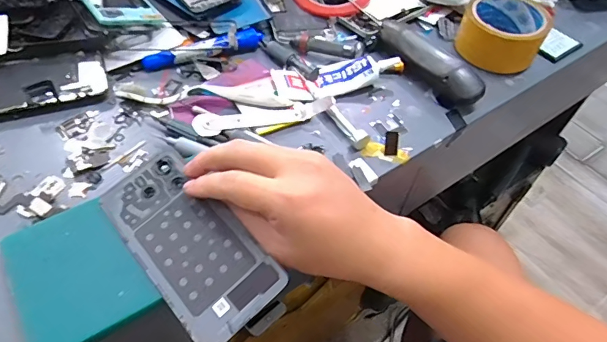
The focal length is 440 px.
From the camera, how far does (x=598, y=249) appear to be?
1205 millimetres

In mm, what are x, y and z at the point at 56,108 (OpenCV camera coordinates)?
(-246, -62, 428)

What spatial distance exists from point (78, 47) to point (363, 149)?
0.318 m

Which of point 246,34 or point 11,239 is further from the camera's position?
point 246,34

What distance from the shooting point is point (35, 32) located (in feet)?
1.504

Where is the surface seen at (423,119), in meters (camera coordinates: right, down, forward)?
(0.124, -0.053, 0.455)

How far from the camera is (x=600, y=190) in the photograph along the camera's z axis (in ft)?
4.380

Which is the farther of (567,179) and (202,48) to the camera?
(567,179)

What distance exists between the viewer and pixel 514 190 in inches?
37.76

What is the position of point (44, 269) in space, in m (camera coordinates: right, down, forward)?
(-0.188, 0.071, 0.315)

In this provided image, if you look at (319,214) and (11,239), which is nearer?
(319,214)

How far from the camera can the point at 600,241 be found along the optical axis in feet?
3.996

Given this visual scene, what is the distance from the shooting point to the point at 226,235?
323 mm

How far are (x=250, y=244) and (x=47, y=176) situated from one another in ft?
0.675

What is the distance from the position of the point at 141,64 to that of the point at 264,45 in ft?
0.453

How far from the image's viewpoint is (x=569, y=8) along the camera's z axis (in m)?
0.594

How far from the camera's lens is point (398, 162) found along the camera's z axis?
1.381 ft

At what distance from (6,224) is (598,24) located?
727mm

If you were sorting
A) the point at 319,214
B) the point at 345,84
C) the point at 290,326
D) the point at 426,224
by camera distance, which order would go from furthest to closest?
the point at 290,326 → the point at 426,224 → the point at 345,84 → the point at 319,214

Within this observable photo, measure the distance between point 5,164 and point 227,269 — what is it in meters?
0.238

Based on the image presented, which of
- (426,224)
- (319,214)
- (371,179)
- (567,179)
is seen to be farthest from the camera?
(567,179)

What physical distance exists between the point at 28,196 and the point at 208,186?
0.558ft

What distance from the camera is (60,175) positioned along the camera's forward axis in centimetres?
38.4
